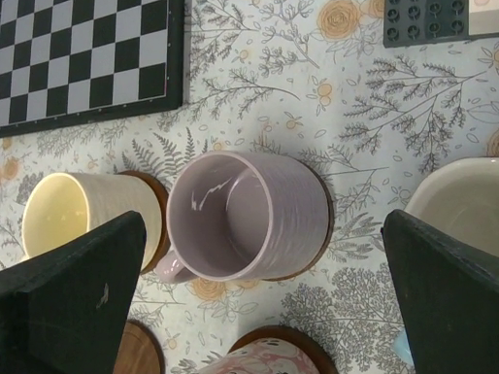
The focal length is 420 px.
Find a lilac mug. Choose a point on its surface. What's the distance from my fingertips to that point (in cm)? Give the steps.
Where the fingertips would meet: at (263, 218), depth ~ 14.9 cm
Lilac mug: at (249, 216), depth ~ 38.2 cm
Ahead = object depth - fingertip depth = 38.2 - 14.9 = 23.3 cm
Right of the fingertips ~ -1.5 cm
Down from the fingertips ~ 2.6 cm
Straight-line distance = sqrt(ahead**2 + right**2 + down**2) = sqrt(23.3**2 + (-1.5)**2 + 2.6**2) = 23.5 cm
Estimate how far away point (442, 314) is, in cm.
10.0
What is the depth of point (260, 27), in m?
0.407
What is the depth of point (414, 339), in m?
0.120
